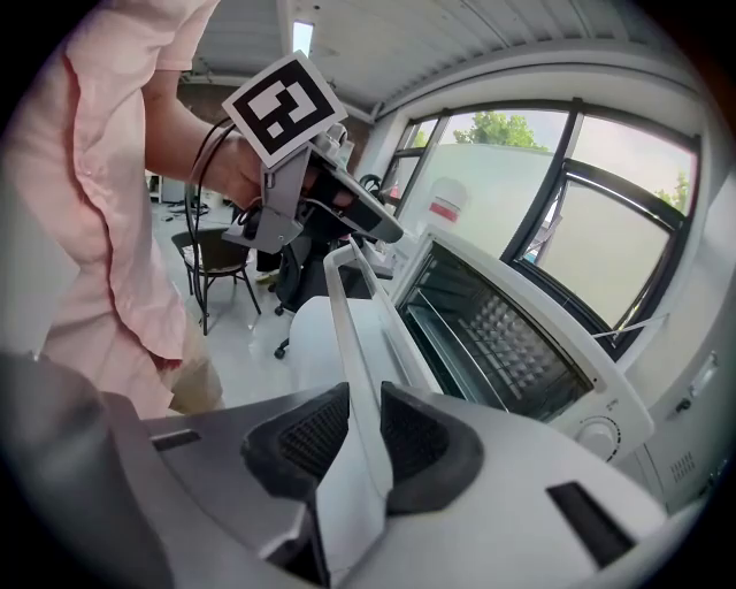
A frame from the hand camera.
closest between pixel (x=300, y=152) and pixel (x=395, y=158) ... Pixel (x=300, y=152).
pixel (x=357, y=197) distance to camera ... 0.13 m.
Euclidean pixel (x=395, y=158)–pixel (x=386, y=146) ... 0.24 m.
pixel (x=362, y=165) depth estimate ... 2.94 m.
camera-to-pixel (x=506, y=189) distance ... 1.02 m.
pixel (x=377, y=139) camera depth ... 2.49 m.
